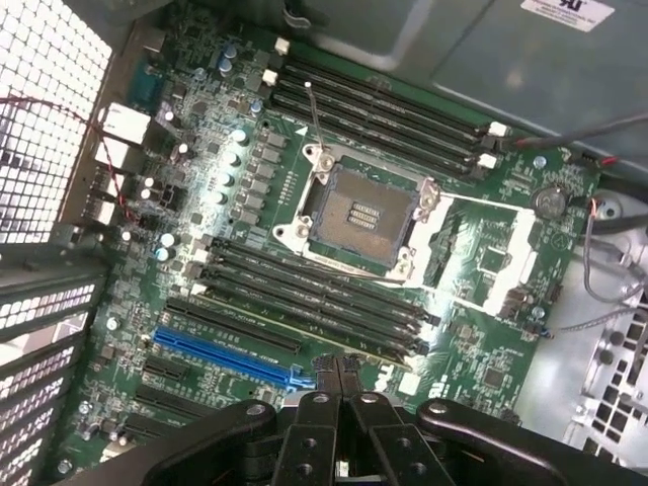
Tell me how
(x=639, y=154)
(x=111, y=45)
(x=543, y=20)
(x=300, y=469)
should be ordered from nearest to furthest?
(x=300, y=469) < (x=543, y=20) < (x=111, y=45) < (x=639, y=154)

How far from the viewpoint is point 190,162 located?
25.7cm

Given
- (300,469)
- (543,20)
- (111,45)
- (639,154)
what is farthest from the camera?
(639,154)

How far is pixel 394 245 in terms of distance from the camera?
26.1cm

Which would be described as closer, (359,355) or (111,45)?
(111,45)

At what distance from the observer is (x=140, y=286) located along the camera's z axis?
259mm

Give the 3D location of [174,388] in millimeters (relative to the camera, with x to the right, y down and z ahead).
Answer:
(-98, 93, 262)

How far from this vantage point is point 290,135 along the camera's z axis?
25.8 centimetres

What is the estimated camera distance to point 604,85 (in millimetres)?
193

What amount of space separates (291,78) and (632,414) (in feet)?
1.027

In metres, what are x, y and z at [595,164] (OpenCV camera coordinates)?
(0.176, -0.054, 0.254)

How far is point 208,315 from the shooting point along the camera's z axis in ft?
0.827

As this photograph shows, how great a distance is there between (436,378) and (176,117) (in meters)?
0.240

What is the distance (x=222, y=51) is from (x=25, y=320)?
0.191 m

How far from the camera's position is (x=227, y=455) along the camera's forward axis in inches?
3.53

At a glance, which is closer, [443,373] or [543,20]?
[543,20]

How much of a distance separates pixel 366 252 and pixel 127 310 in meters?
0.161

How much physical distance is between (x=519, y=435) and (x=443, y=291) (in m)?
0.181

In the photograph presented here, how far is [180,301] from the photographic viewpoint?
10.15 inches

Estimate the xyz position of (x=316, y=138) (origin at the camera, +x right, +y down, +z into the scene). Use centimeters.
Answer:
(-0.4, -7.1, 25.9)

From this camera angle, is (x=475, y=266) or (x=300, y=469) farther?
(x=475, y=266)

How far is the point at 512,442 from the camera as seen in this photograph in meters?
0.086

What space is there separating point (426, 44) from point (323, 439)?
0.682ft
